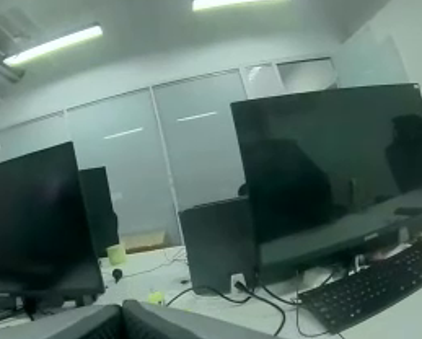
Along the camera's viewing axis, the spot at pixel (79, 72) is 3050 mm out.
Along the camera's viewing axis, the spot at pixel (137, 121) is 3170 mm out.
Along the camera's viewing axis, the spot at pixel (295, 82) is 3734 mm out.
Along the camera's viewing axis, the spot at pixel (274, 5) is 3691 mm out.
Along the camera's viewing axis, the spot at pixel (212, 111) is 3374 mm out.
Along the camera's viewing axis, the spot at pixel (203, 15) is 3447 mm out.
